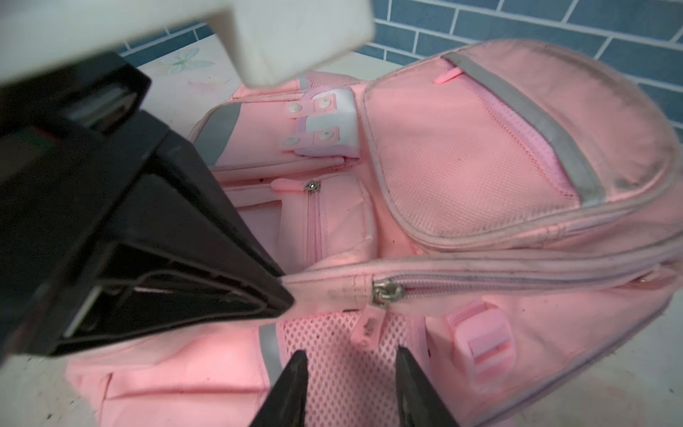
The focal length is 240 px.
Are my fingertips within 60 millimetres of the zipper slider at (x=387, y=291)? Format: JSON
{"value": true}
